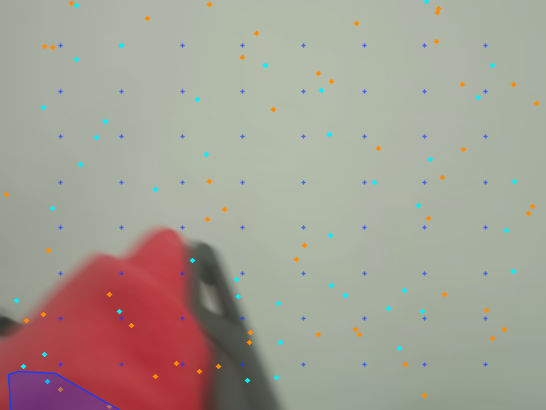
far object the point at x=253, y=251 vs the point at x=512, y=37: point at x=253, y=251
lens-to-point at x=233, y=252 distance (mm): 762
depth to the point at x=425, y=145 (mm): 686
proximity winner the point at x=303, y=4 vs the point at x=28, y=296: point at x=303, y=4
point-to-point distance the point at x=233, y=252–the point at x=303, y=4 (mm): 369
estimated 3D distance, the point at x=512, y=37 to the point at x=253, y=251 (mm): 426
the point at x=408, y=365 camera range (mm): 747
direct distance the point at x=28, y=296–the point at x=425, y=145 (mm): 786
